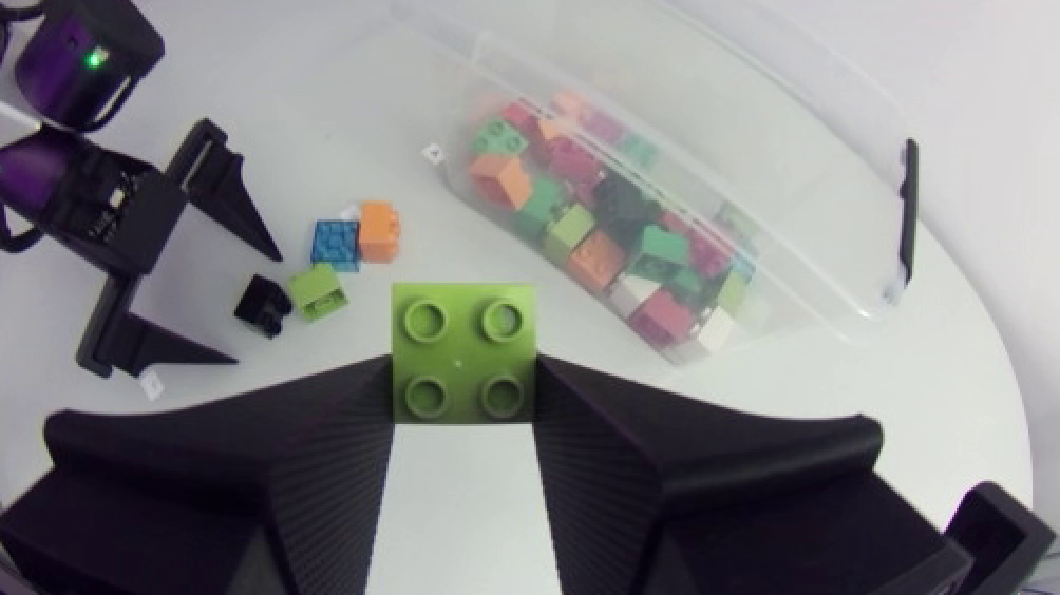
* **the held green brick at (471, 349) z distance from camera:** 10 centimetres
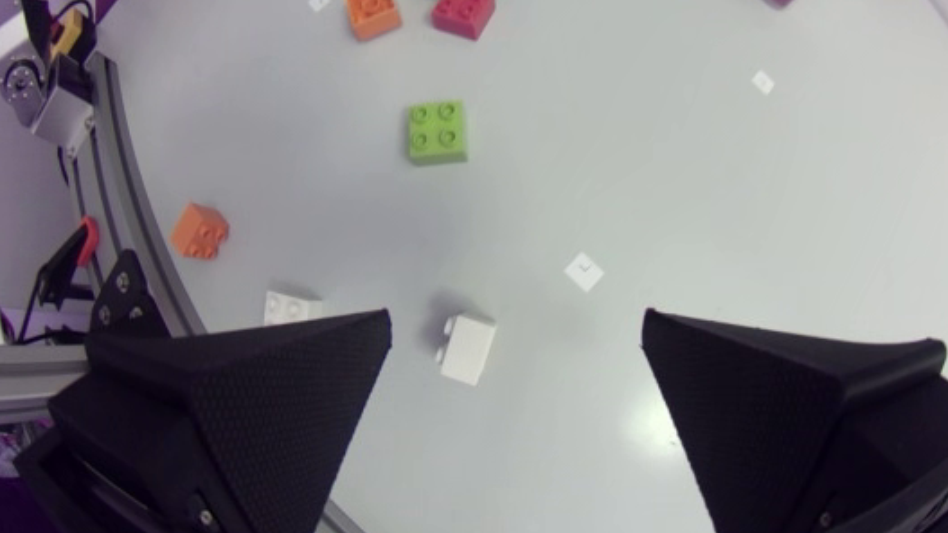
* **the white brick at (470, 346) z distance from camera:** 19 centimetres
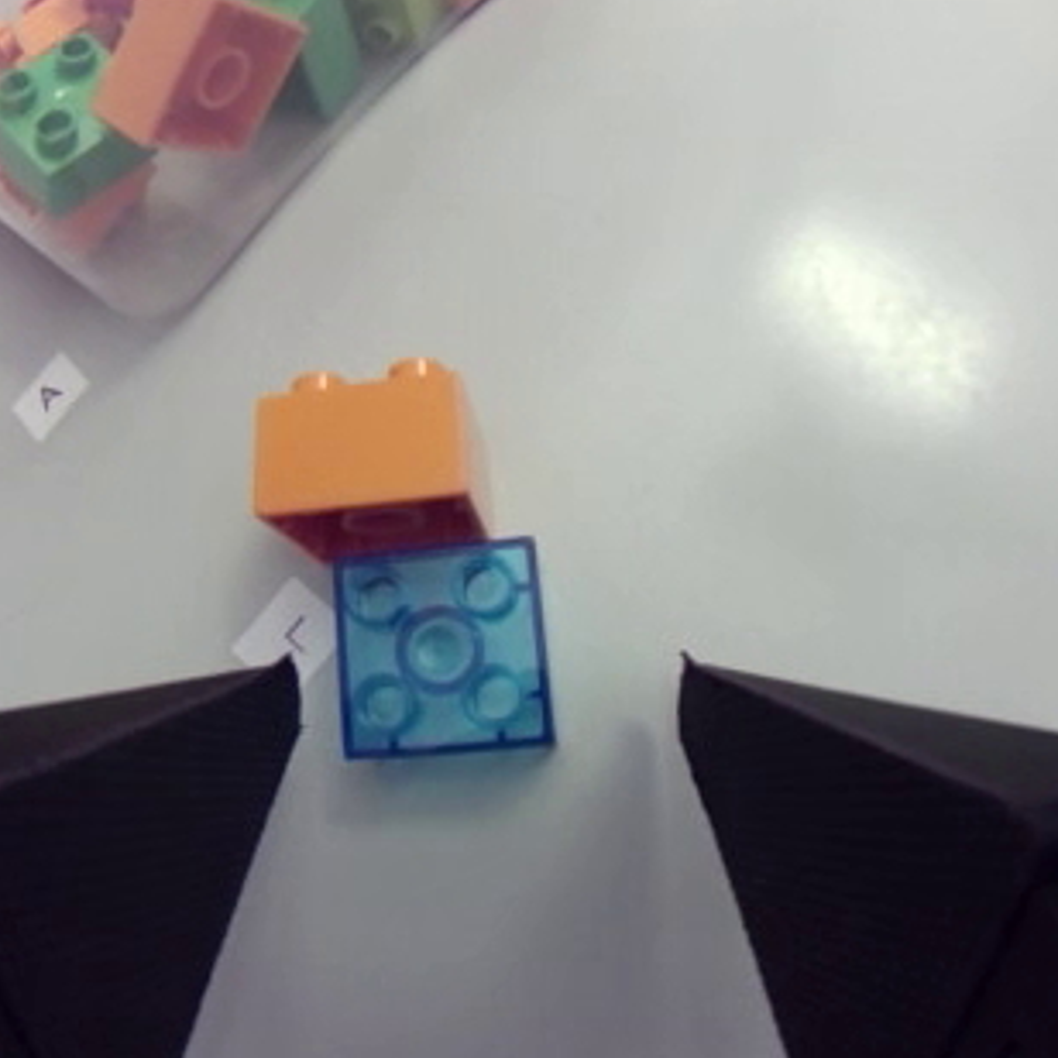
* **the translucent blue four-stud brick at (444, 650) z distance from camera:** 11 centimetres
